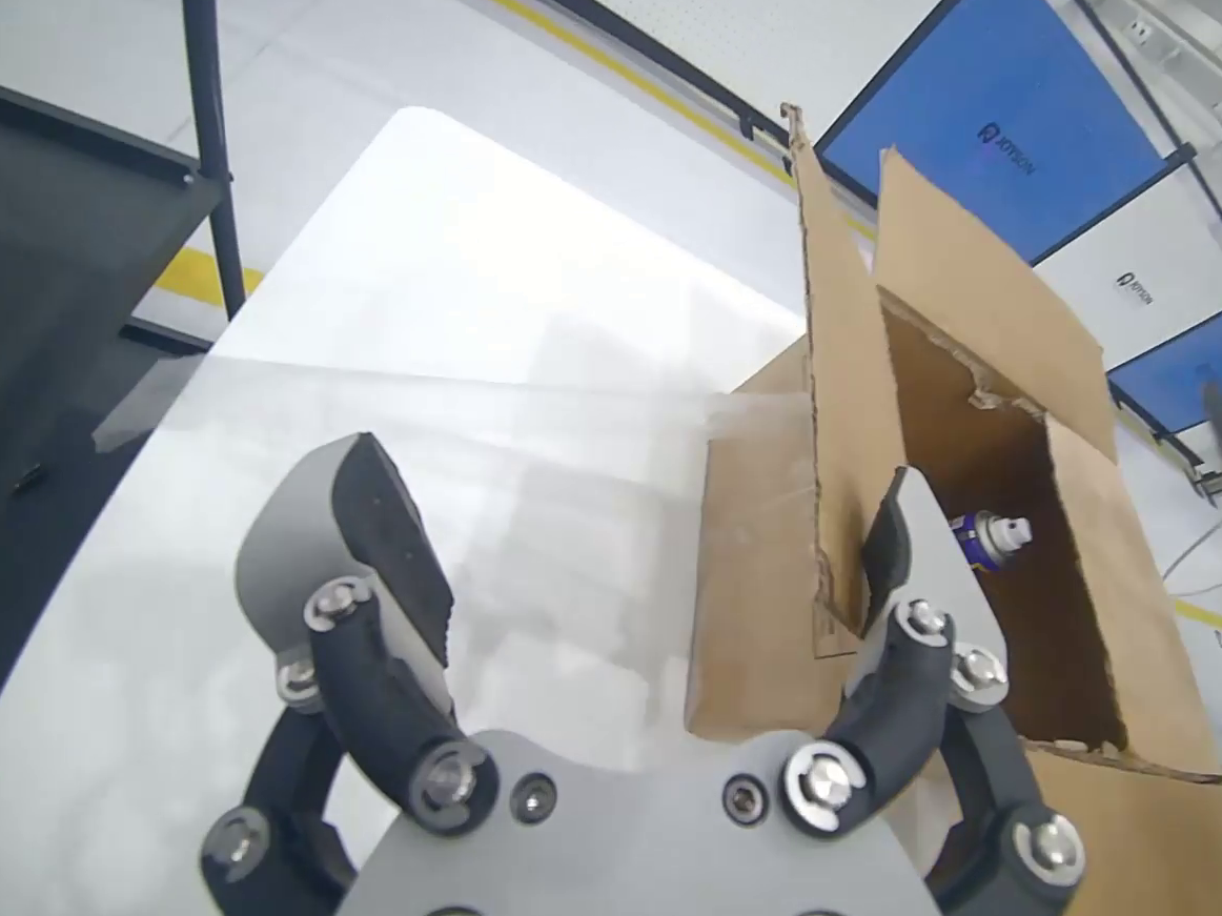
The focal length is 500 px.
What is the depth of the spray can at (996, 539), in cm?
33.3
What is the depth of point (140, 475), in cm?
21.0
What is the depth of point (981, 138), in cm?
221.5
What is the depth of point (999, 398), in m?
0.346
